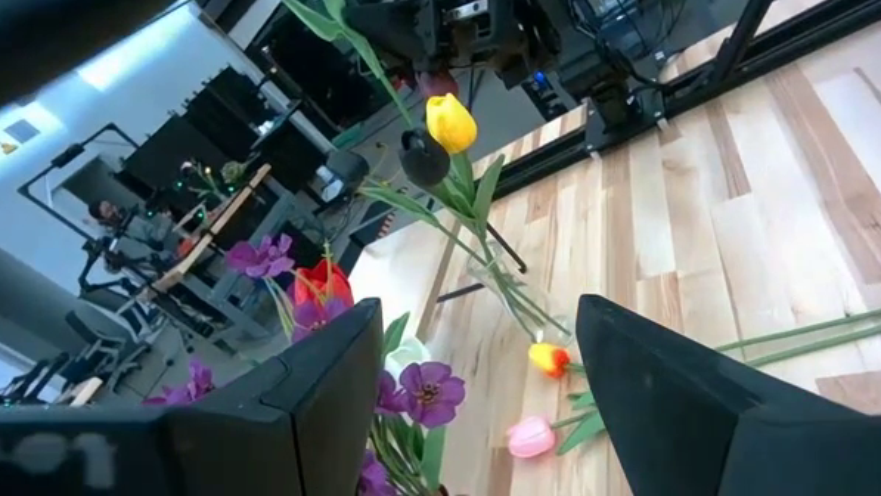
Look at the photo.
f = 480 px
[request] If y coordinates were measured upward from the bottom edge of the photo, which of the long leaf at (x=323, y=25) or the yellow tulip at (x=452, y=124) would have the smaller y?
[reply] the yellow tulip
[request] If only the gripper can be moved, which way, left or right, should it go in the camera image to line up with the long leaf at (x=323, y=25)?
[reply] left
